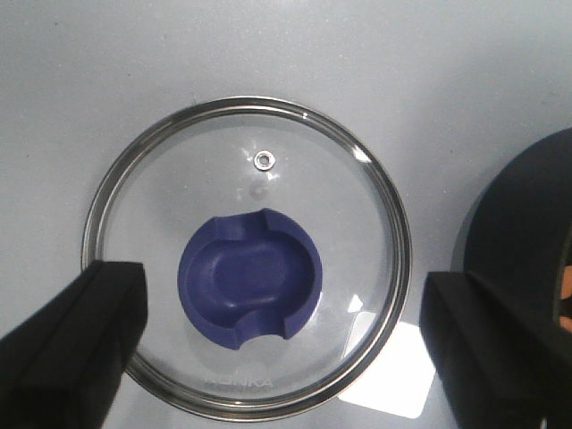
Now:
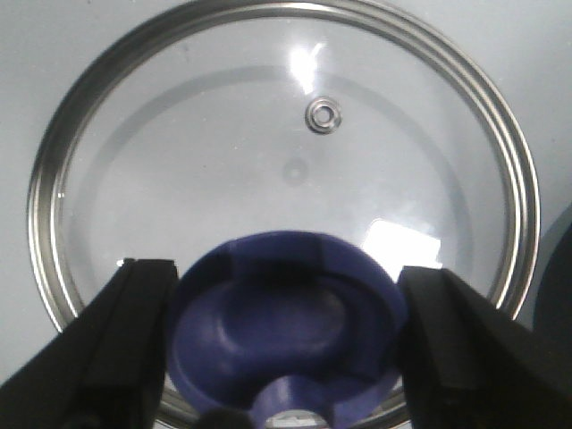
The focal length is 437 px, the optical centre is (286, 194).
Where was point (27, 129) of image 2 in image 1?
[69, 159]
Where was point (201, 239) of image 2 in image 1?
hidden
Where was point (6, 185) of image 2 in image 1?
[49, 203]
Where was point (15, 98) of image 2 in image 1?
[63, 137]
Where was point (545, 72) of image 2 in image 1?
[438, 105]
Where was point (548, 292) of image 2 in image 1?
[469, 264]
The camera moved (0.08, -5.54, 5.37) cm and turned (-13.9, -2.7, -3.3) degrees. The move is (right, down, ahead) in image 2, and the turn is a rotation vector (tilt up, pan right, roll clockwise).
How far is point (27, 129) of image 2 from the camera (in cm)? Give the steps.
Same point in image 1: (69, 159)
Lens distortion: small
Corrected for the turn = (69, 159) rotated by (13.9, 2.7, 3.3) degrees = (89, 37)
Parallax in y = 37 - 129 = -92 px
Pixels from centre = 37 - 194 = -157 px
Depth = (focal length · move down - pixels from centre · move ahead) / parallax = (437 · (-5.54) - (-157) · 5.37) / (-92) = (-2420.98 - (-843.09)) / (-92) = -1577.89 / (-92) = 17.2 cm
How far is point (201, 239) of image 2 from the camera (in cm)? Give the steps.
Same point in image 1: hidden, so can't triangulate
Estimated depth ≈ 18.8 cm
